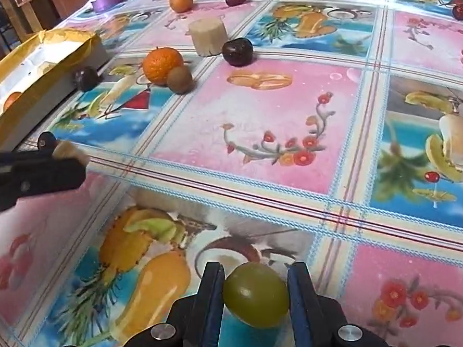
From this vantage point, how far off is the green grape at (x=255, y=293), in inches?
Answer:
~4.3 in
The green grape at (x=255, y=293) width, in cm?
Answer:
~2.5 cm
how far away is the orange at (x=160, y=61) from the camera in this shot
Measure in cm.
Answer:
~24.3 cm
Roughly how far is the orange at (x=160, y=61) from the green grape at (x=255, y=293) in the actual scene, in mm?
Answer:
~210 mm
